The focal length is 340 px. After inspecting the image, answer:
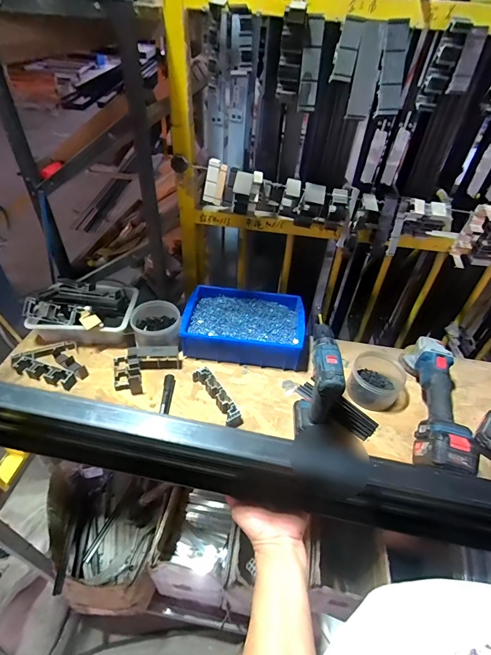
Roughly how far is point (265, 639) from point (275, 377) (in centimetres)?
51.3

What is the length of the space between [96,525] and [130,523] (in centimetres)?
11.5

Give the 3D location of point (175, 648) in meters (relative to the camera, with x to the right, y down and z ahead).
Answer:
(-0.244, 1.109, 1.184)

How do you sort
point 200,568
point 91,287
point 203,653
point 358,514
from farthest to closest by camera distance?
point 203,653
point 200,568
point 91,287
point 358,514

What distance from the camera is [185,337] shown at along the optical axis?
0.809 metres

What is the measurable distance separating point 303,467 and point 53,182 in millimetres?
789

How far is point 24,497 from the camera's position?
1.284m

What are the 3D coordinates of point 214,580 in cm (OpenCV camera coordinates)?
(-8.3, 67.0, 90.5)

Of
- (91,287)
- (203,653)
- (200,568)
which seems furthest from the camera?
(203,653)

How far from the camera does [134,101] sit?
0.625 metres

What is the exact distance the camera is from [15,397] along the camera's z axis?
1.489 ft

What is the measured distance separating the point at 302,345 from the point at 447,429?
0.326 metres

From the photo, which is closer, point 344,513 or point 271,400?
point 344,513

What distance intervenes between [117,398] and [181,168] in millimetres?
567

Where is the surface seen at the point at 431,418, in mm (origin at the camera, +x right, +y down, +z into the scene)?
(355, 173, 653)

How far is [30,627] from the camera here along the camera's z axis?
3.717 feet

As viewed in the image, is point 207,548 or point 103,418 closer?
point 103,418

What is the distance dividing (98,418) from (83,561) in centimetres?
90.2

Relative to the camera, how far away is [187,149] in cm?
84.2

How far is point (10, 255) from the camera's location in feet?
6.532

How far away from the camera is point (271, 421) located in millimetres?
742

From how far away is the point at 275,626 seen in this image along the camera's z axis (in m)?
0.376

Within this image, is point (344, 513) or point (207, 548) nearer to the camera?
point (344, 513)
